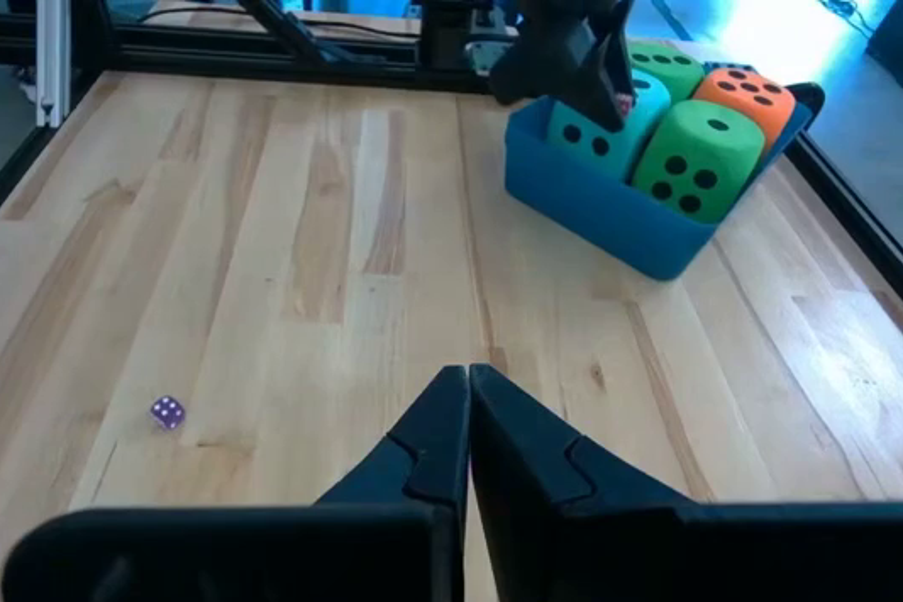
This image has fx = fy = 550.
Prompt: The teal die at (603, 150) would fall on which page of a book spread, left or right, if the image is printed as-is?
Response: right

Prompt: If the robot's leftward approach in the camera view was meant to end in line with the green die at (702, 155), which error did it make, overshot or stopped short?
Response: overshot

